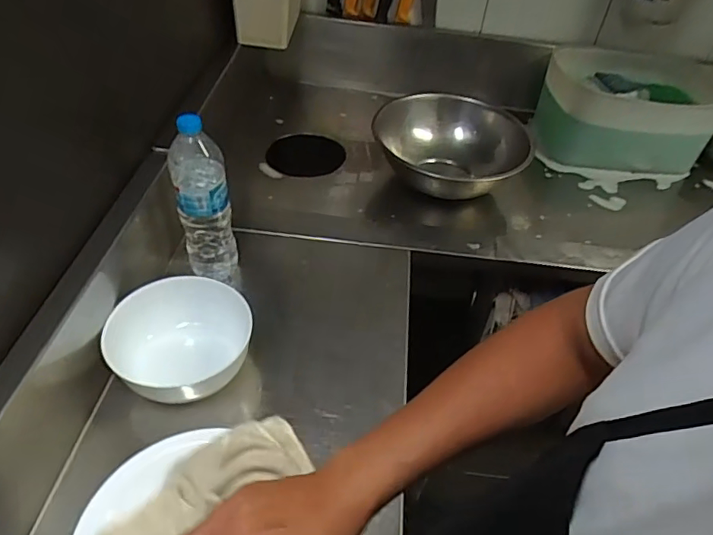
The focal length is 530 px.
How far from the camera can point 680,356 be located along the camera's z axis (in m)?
0.27

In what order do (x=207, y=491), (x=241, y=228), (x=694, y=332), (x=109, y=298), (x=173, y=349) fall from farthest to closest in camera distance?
(x=241, y=228), (x=109, y=298), (x=173, y=349), (x=207, y=491), (x=694, y=332)

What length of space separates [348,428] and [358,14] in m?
1.25

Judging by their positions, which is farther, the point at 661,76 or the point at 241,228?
the point at 661,76

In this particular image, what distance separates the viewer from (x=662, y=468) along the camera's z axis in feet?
0.79

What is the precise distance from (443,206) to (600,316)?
0.77 meters

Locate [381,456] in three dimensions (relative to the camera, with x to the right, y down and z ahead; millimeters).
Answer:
(20, 149, 416)

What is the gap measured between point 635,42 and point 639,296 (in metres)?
1.26

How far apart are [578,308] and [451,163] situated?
0.85 m

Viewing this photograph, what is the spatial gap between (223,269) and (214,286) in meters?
0.12

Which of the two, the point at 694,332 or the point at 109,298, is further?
the point at 109,298

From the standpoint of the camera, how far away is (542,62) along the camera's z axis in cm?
149.7

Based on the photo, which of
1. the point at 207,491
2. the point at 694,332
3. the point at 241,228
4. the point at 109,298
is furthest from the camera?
the point at 241,228

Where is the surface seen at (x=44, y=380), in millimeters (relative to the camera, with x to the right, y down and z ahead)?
(-397, 143, 683)

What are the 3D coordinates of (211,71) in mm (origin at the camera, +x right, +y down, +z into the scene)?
(-359, -484, 1337)

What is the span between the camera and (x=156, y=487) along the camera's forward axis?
46.2 centimetres

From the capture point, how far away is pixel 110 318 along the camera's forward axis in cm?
71.5

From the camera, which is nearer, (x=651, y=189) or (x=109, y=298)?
(x=109, y=298)

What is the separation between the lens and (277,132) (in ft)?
4.57

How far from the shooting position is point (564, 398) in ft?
1.46

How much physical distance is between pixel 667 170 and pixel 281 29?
3.339 feet

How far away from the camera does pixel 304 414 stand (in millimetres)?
717

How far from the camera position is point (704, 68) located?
1440 mm
